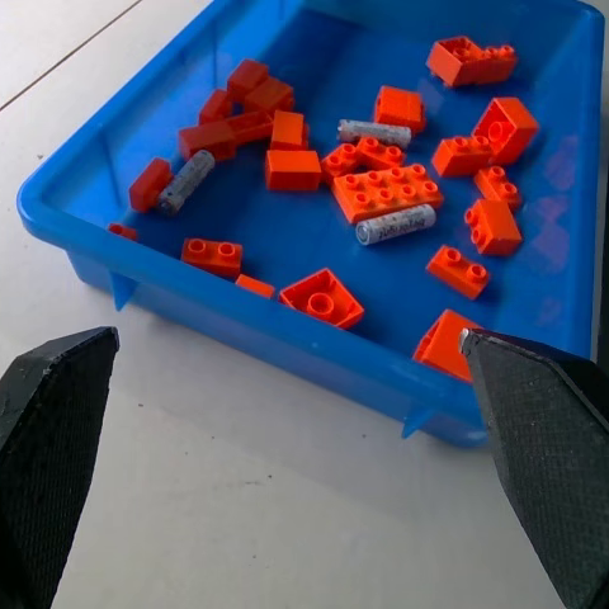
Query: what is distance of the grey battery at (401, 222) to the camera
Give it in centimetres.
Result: About 26.7cm
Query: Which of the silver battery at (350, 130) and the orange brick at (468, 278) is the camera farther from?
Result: The silver battery
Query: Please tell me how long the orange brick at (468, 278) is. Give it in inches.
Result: About 1.2in
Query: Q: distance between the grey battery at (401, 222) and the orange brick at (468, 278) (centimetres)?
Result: About 4.5cm
